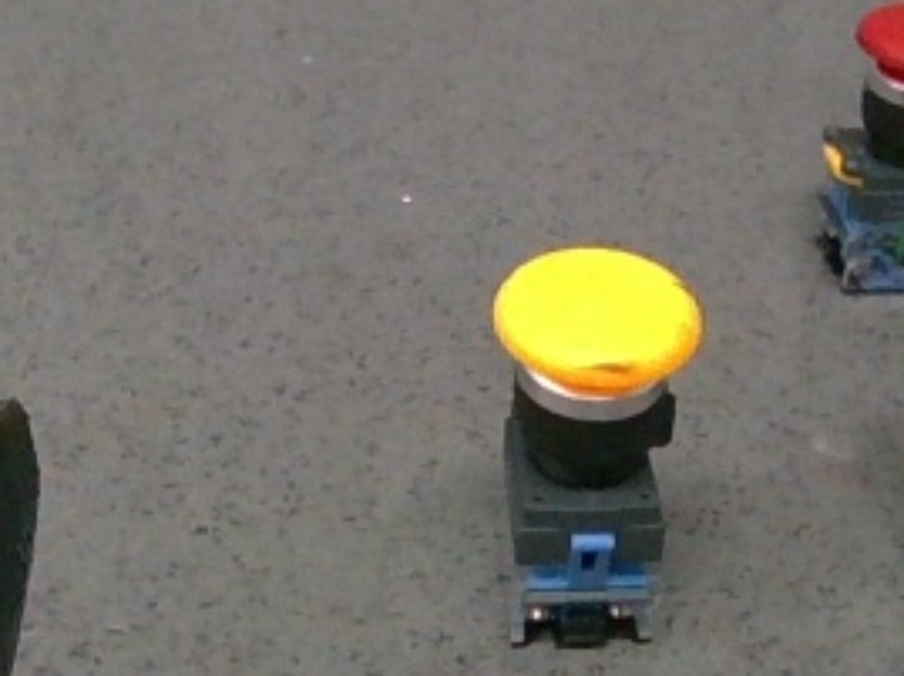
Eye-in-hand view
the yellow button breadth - 3.7 centimeters.
